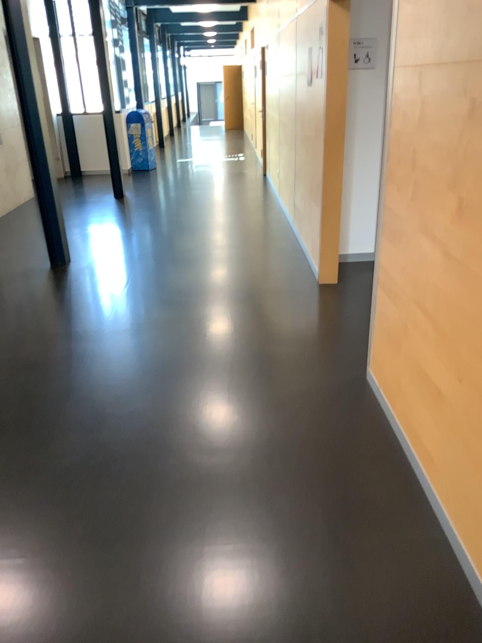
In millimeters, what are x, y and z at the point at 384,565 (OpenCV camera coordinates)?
(490, 852, 1821)

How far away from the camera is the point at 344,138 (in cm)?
430

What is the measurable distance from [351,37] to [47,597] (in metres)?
4.14

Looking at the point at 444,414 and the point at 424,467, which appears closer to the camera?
the point at 444,414

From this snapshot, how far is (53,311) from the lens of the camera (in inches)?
155

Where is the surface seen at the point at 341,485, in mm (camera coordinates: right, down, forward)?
(414, 695, 2186)

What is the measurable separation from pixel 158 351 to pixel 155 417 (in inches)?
27.7

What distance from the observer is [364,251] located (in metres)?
4.77

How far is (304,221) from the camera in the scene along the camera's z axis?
493cm

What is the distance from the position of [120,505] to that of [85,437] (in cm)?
52

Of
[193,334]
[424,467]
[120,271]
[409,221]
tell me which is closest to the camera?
[424,467]

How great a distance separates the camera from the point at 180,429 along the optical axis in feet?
8.45

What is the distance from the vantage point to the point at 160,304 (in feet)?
13.2

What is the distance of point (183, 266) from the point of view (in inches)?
190

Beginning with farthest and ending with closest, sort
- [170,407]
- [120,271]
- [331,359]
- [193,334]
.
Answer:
[120,271] > [193,334] > [331,359] > [170,407]

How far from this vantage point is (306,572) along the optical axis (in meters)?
1.80

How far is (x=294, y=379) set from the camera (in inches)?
117

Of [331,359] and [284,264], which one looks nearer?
[331,359]

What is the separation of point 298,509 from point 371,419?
2.29 ft

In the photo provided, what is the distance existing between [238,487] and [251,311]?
1822 millimetres

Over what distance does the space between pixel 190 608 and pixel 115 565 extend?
327 millimetres

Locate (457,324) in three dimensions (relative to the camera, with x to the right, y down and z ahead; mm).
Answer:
(719, 32, 1775)

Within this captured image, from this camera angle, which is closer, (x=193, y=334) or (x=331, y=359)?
(x=331, y=359)
